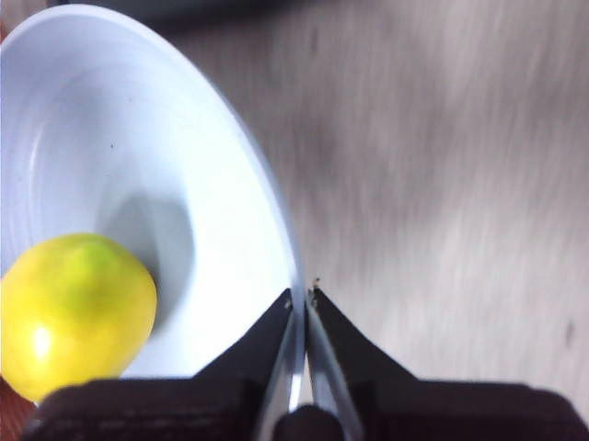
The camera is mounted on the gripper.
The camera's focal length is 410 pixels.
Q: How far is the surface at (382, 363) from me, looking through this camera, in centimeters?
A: Somewhere near 8.6 cm.
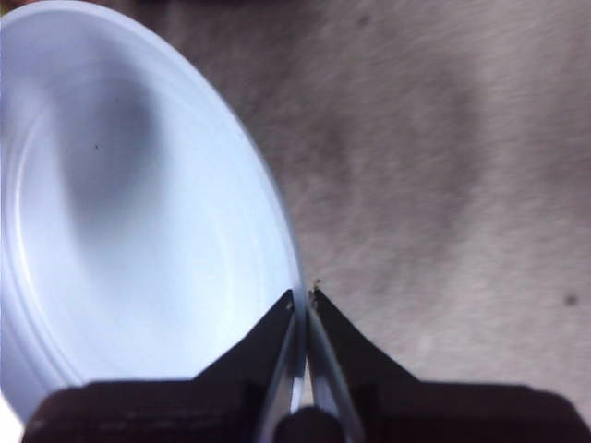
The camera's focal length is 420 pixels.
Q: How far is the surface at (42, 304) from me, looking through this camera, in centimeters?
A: Somewhere near 20.6 cm.
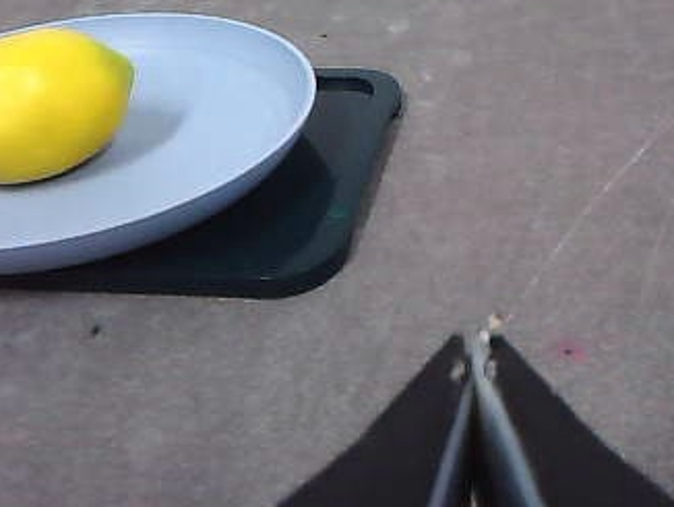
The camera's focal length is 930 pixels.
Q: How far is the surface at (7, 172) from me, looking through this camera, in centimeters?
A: Somewhere near 38.0 cm.
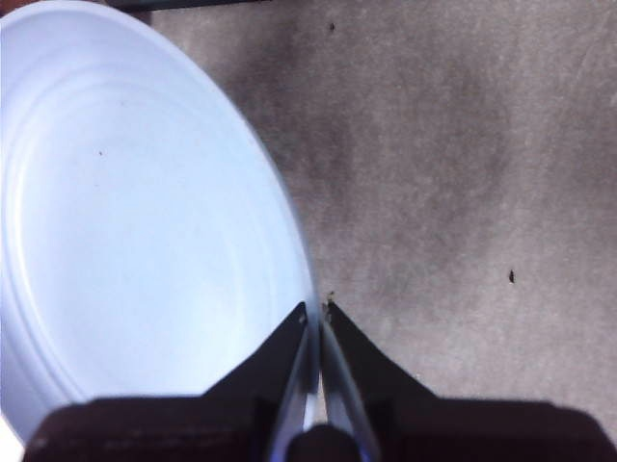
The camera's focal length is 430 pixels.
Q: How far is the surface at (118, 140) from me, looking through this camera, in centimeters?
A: Somewhere near 17.3 cm.
